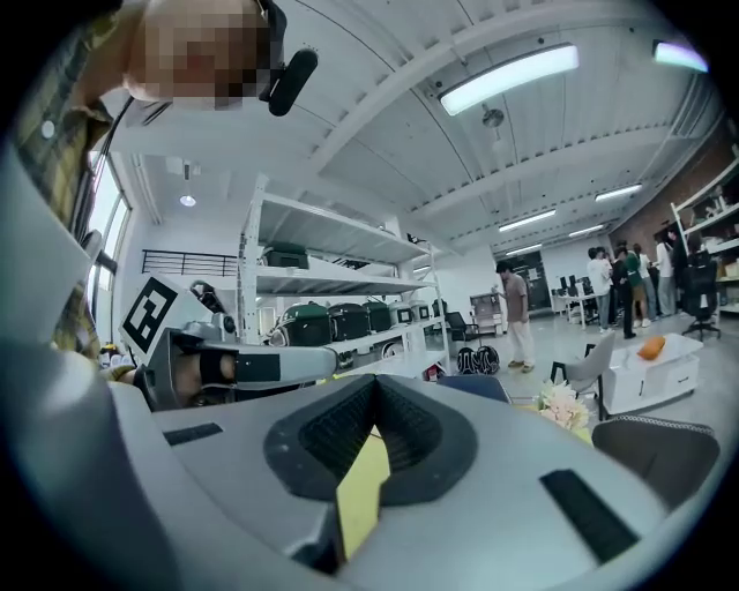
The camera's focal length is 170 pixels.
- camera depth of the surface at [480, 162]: 1.9 m.
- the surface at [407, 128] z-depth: 1.4 m.
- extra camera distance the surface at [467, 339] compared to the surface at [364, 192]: 1.2 m.
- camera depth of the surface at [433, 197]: 2.7 m.
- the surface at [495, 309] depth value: 4.8 m.
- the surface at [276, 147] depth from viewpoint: 1.4 m.
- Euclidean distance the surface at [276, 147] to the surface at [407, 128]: 1.4 m.
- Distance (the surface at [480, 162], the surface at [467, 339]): 3.3 m.
